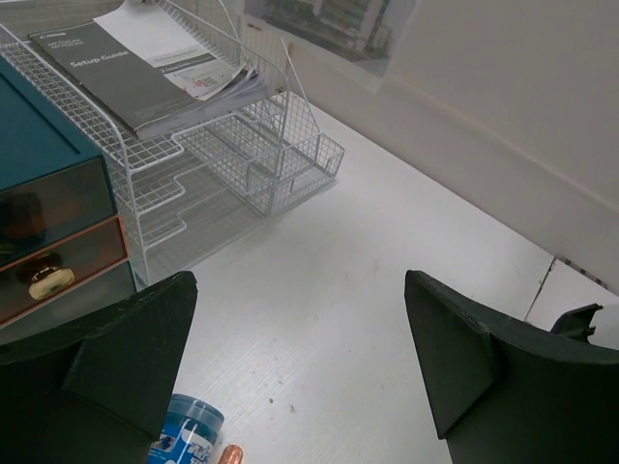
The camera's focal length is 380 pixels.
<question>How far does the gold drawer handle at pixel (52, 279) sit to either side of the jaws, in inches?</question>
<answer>Left 9.5 inches.</answer>
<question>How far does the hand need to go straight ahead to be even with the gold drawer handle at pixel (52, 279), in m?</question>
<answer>0.114 metres.</answer>
